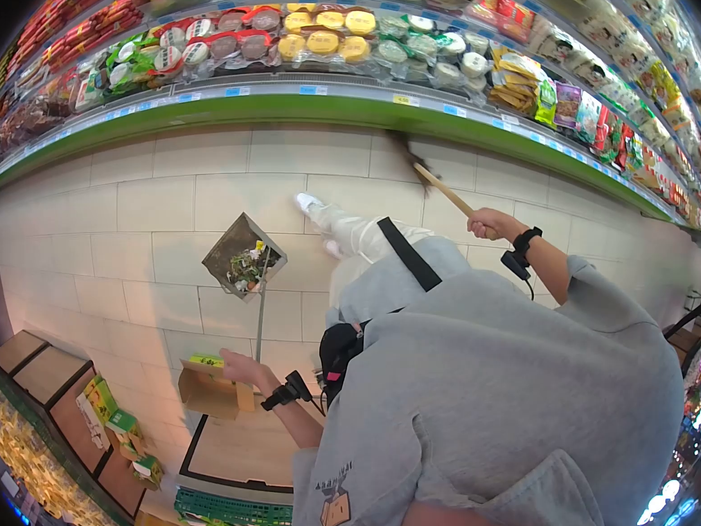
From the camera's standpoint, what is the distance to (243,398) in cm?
141.0

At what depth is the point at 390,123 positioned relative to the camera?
1.168 m

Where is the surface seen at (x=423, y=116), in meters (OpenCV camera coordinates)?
(0.323, -0.662, 1.098)

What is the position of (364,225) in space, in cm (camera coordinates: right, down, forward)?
(3.5, -9.5, 69.0)

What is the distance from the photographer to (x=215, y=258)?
1.002 metres

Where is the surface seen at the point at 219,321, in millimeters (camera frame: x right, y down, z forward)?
(-757, 332, 1446)

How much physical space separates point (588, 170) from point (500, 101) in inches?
31.77

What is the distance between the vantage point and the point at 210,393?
4.428ft

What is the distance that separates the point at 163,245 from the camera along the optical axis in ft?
4.313

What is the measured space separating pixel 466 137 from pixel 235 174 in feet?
3.873

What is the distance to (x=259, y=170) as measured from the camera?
1306 mm

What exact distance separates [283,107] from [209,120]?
13.44 inches

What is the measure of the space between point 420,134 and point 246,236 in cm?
93.0

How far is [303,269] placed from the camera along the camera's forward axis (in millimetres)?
1415

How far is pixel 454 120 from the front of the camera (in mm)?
1098

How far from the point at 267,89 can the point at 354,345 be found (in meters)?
0.896

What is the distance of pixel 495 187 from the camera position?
4.593ft

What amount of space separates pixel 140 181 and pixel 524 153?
2200mm
